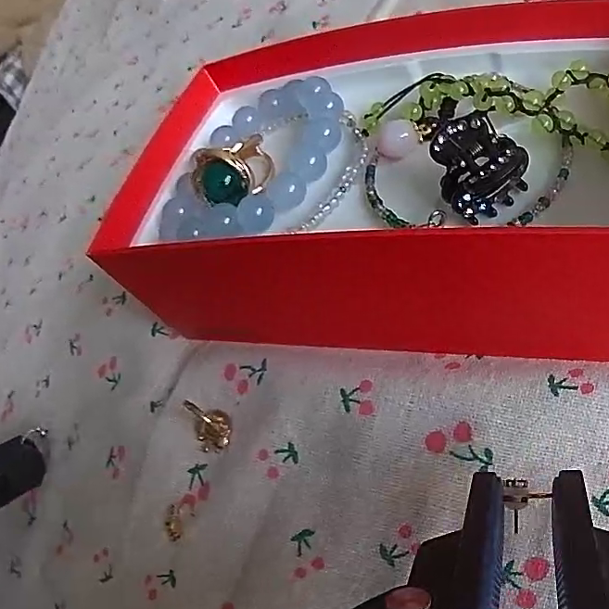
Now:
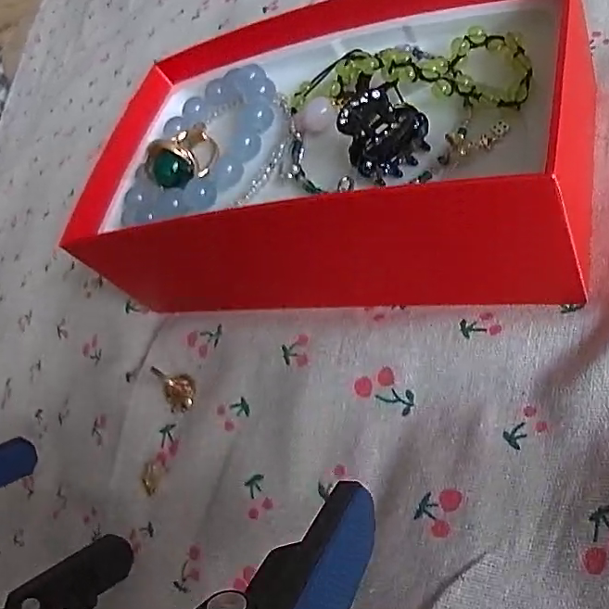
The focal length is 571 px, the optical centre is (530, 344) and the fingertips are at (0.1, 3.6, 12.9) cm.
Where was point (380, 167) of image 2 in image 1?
[476, 203]
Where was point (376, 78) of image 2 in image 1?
[464, 105]
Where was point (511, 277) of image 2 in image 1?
out of view
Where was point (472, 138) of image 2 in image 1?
[573, 181]
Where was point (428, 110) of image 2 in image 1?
[528, 146]
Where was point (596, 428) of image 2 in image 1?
out of view
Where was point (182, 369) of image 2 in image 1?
[217, 404]
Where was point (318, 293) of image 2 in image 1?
[384, 334]
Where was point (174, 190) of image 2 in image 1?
[225, 206]
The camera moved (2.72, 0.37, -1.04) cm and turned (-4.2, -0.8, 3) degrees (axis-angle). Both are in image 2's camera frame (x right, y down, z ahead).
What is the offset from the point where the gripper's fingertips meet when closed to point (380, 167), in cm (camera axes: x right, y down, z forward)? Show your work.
In image 1: (476, 203)
Lens distortion: too large to triangulate
Depth ≈ 14.8 cm
Right of the camera ≈ -4.1 cm
Down from the camera ≈ -4.9 cm
Offset = (right, down, depth) - fingertips = (-4.1, -4.9, 14.8) - (0.1, 3.6, 12.9) = (-4.2, -8.5, 1.9) cm
Would closing now pinch that exact spot? no
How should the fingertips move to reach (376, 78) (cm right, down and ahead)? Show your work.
In image 1: (464, 105)
Lens distortion: too large to triangulate
Depth ≈ 16.3 cm
Right of the camera ≈ -4.9 cm
Down from the camera ≈ -8.5 cm
Offset = (right, down, depth) - fingertips = (-4.9, -8.5, 16.3) - (0.1, 3.6, 12.9) = (-5.0, -12.1, 3.4) cm
Would closing now pinch that exact spot? no
